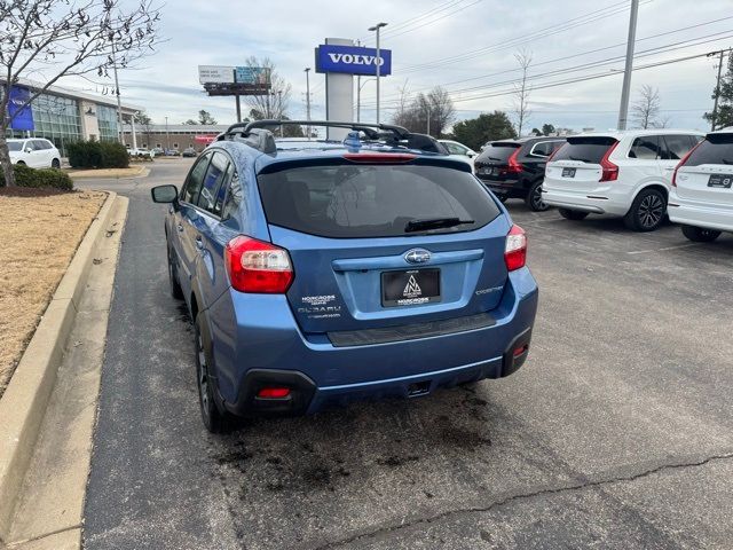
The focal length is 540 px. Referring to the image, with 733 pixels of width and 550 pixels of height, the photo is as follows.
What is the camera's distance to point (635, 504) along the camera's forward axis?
8.50 ft

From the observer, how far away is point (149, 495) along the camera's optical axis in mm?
2654

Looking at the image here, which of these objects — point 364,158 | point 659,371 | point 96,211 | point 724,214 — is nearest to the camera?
point 364,158

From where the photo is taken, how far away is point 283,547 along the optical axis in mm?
2322

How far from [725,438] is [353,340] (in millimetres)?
2321

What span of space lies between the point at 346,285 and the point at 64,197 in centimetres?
1310

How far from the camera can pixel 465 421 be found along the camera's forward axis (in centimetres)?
337

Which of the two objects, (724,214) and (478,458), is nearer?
(478,458)

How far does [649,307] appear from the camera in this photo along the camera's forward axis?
5.62 meters

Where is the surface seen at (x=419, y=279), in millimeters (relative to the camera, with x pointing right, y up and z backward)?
(271, -20, -2760)

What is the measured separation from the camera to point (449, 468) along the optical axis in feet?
9.51

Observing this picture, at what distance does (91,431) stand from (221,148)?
6.46 feet

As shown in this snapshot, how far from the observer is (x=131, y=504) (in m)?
2.59

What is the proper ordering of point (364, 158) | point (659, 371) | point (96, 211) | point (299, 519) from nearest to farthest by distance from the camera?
1. point (299, 519)
2. point (364, 158)
3. point (659, 371)
4. point (96, 211)

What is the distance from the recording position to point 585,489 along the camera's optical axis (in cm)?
270

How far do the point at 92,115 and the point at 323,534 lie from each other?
223 ft

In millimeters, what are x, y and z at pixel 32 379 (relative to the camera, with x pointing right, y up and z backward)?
(-2125, -667, -3457)

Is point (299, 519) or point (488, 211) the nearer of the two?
point (299, 519)

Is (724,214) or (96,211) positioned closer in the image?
(724,214)

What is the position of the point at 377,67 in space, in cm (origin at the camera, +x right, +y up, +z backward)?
(61, 1171, -3059)

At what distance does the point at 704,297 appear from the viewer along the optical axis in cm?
600

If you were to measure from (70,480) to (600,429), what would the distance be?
9.72 feet

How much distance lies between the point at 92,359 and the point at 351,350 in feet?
8.94
